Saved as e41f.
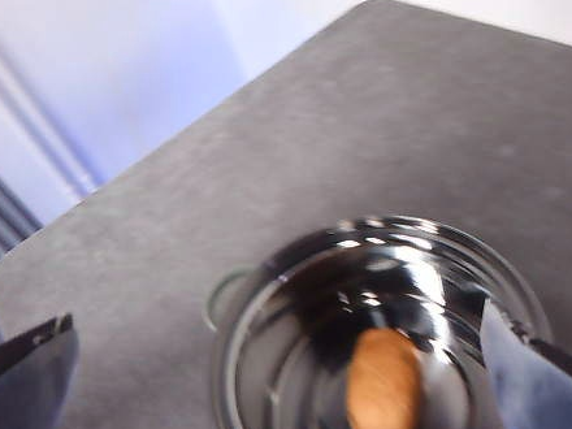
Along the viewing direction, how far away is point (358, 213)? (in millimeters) 687 mm or so.
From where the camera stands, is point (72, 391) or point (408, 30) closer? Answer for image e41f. It looks like point (72, 391) is nearer.
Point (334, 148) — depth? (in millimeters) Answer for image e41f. Roughly 779 mm.
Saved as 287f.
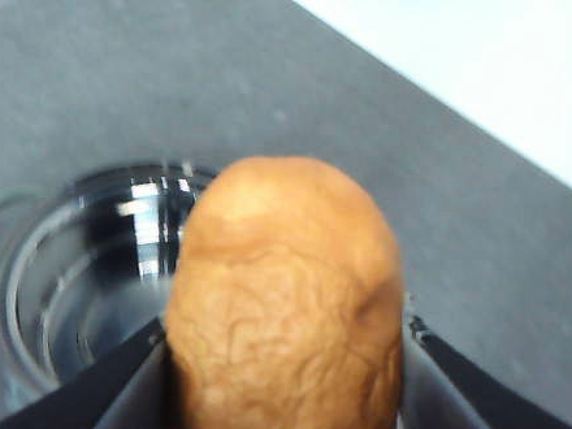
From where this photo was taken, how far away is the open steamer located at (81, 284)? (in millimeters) That's 518 mm.
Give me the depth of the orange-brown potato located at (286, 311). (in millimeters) The depth is 103 mm.
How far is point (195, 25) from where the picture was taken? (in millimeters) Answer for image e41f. Maybe 1469 mm.
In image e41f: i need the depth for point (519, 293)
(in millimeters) 394 mm, roughly.
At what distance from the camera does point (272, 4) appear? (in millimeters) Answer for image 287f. The depth is 895 mm.
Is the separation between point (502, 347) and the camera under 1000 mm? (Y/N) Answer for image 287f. Y
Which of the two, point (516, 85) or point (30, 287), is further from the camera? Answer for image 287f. Point (516, 85) is more distant.
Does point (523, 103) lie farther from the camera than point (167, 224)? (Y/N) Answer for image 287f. Y
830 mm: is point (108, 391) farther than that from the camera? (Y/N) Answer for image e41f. N
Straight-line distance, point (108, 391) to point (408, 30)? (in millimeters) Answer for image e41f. Best guess: 675 mm.
